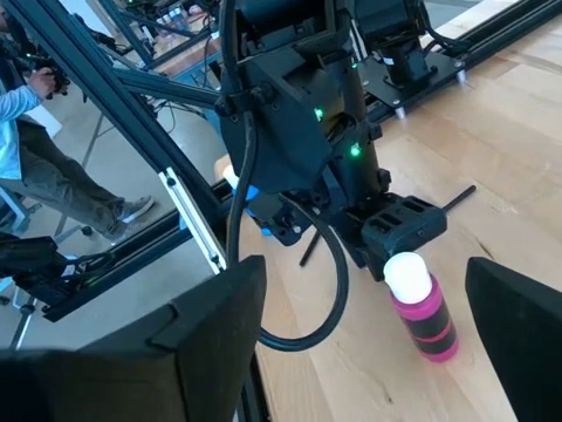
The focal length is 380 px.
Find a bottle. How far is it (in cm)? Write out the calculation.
Pixel: (420, 306)
Edge pixels: (400, 315), (443, 299)
Apparent size = √((443 - 400)² + (315 - 299)²) = 46 px
True size ≈ 3.0 cm
Distance = focal length · true size / apparent size = 380 · 3.0 / 46 = 24.8 cm
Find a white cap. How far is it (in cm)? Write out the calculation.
Pixel: (404, 270)
Edge pixels: (398, 255), (417, 301)
Apparent size = √((417 - 398)² + (301 - 255)²) = 50 px
True size ≈ 3.2 cm
Distance = focal length · true size / apparent size = 380 · 3.2 / 50 = 24.3 cm
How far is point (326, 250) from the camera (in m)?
0.43
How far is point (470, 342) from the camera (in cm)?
29.2
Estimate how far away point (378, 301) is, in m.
0.35
